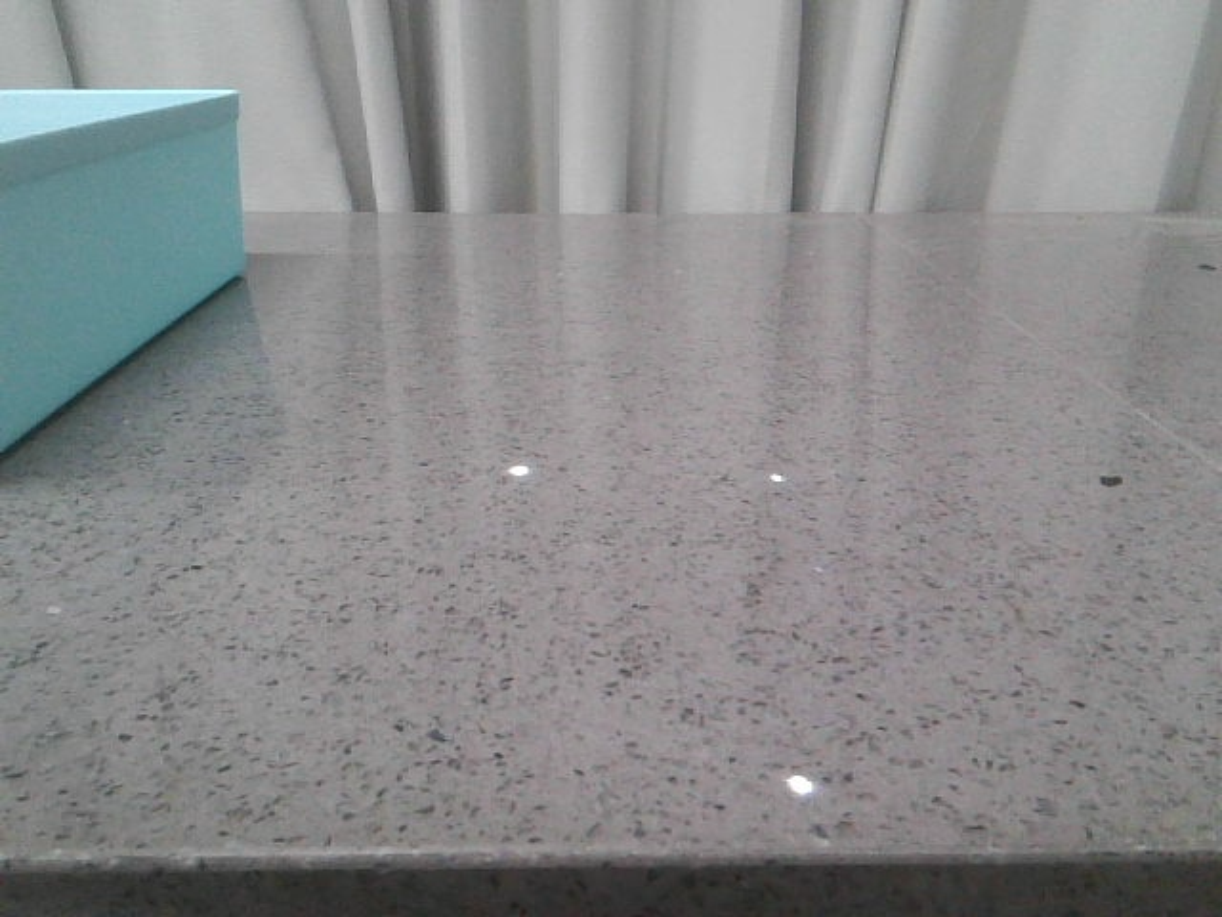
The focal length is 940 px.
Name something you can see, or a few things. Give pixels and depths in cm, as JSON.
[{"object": "grey curtain", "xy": [344, 106], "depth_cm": 79.0}]
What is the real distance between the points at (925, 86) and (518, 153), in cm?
33.4
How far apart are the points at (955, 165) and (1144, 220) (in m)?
0.156
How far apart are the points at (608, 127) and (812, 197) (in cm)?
17.9
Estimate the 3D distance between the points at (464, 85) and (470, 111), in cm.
2.0
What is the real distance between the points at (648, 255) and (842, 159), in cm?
19.1
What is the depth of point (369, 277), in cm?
84.2
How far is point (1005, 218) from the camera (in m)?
0.811
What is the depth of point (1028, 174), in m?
0.789
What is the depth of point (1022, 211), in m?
0.801
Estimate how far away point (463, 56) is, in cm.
72.2
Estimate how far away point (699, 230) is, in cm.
77.1
